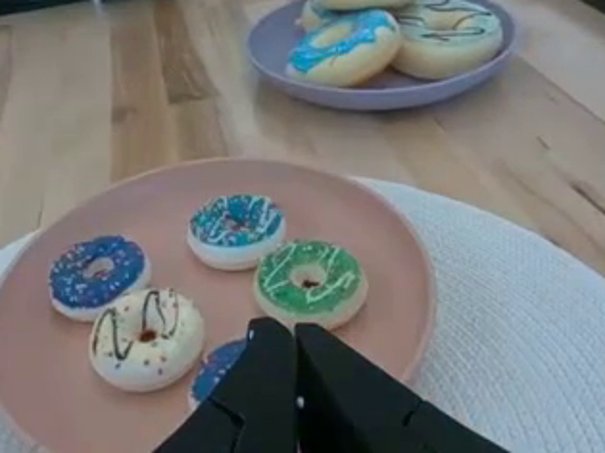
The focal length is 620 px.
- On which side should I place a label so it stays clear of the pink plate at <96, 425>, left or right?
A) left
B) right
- B
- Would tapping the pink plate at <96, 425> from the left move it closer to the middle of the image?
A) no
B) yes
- B
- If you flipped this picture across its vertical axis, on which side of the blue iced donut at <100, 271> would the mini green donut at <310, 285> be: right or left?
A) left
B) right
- A
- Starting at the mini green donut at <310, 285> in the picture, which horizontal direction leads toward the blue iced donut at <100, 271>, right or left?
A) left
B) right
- A
